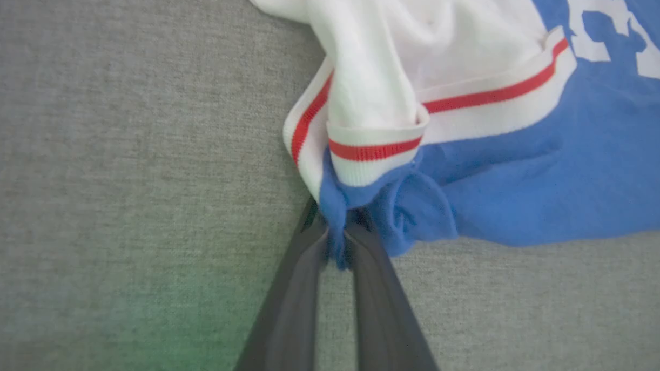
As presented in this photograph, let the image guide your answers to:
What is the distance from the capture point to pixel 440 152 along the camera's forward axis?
11.3 centimetres

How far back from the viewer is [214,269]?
0.094 meters

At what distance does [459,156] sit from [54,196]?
149 mm

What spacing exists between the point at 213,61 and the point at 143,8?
0.032m

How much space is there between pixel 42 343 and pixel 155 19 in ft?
0.383

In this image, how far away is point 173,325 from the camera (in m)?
0.091

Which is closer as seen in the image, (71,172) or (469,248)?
(71,172)

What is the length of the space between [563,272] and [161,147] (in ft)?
0.636

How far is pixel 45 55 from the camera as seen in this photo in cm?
8.3

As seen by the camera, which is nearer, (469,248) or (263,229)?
(263,229)

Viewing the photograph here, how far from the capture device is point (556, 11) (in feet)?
0.458

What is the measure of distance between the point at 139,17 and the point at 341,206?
100 millimetres

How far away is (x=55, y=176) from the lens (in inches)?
3.26

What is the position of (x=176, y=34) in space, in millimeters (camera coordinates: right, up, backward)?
(-56, 56, -93)

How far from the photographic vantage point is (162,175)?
0.090m

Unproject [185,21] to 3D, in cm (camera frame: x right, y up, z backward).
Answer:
(-5.4, 6.1, -9.4)

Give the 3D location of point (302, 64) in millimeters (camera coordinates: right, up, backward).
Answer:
(-11, 49, -104)

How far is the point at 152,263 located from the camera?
89 mm

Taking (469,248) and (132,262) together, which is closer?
(132,262)

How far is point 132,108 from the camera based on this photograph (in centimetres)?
8.9
